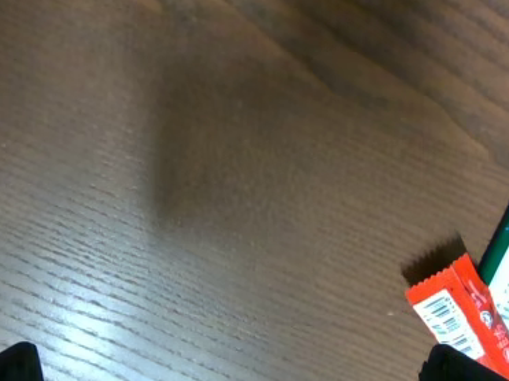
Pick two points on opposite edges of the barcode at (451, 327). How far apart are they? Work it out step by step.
Actual size ≈ 1.5 cm
Endpoints: (436, 339), (465, 318)
Apparent size = √((465 - 436)² + (339 - 318)²) = 36 px
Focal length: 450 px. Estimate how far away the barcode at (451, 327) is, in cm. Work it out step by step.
Depth = focal length × actual size / apparent size = 450 × 1.5 / 36 = 18.8 cm
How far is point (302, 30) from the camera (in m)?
0.192
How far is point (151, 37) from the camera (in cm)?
18.8
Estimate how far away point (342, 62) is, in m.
0.194
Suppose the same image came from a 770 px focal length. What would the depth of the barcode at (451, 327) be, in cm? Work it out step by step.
Depth = focal length × actual size / apparent size = 770 × 1.5 / 36 = 32.1 cm
